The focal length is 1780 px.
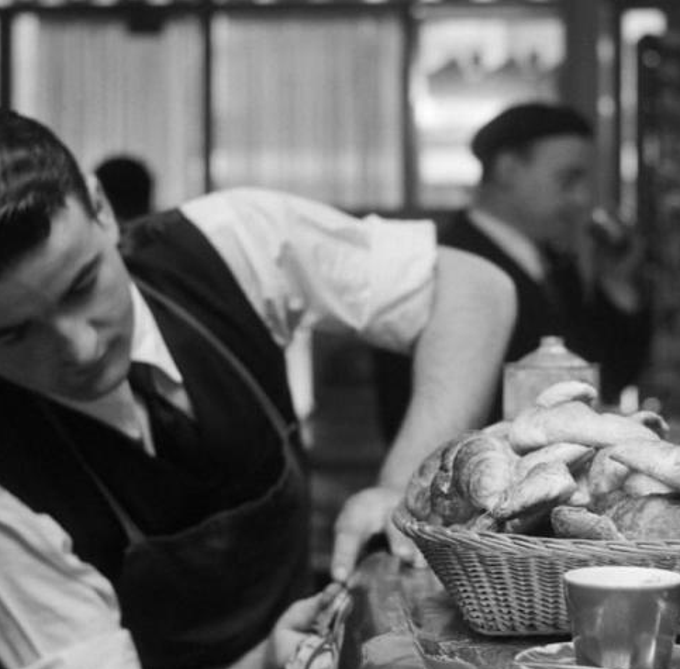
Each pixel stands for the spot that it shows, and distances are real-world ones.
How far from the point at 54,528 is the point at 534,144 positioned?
7.97 feet

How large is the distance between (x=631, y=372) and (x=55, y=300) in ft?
12.5

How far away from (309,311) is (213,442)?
13.3 inches

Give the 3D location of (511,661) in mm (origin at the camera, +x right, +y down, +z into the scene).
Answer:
(126, 240, 1308)

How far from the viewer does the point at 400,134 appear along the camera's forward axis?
8621mm

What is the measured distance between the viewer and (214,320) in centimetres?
222

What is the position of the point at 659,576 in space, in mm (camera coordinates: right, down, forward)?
(212, 161, 1174)

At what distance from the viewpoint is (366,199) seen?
862 cm

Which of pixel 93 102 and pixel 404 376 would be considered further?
pixel 93 102

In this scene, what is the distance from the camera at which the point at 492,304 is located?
2.37 m

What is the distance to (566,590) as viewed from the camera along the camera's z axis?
47.2 inches

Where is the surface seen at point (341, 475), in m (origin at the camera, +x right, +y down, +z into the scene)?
(0.00, 0.38, 4.82)

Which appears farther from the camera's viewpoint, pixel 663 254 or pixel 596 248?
pixel 663 254

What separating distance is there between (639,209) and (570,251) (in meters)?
2.88

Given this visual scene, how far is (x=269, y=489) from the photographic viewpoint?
2238 millimetres

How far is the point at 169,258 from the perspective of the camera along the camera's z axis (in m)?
2.24

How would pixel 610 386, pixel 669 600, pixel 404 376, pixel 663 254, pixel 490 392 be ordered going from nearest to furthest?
pixel 669 600 < pixel 490 392 < pixel 404 376 < pixel 610 386 < pixel 663 254

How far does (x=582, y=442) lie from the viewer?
56.8 inches

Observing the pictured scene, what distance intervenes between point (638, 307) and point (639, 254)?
738 millimetres

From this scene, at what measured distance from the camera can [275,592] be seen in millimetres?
2279

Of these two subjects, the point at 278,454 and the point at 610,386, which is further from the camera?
the point at 610,386

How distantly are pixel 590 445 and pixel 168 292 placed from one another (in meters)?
0.88

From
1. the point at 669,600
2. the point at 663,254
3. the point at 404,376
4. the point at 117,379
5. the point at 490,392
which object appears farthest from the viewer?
the point at 663,254
